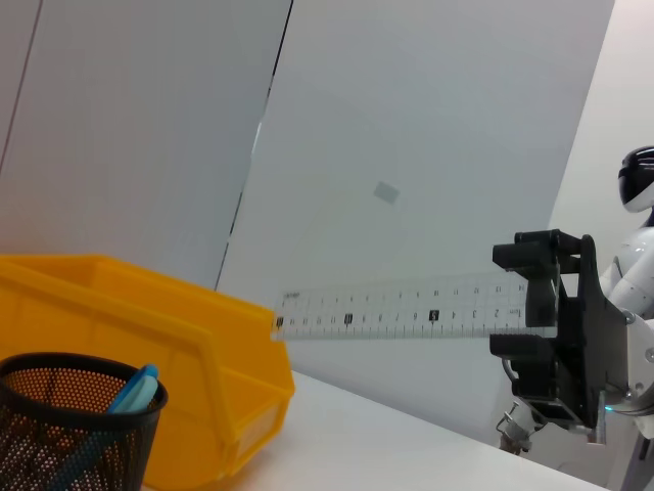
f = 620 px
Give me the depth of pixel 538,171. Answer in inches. 30.9 in
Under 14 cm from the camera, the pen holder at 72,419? no
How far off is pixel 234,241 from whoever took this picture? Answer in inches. 34.8 in
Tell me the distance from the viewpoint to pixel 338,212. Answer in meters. 0.846 m
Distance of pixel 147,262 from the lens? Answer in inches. 28.1 in
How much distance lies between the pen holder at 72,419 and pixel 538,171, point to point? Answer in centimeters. 66.0 cm
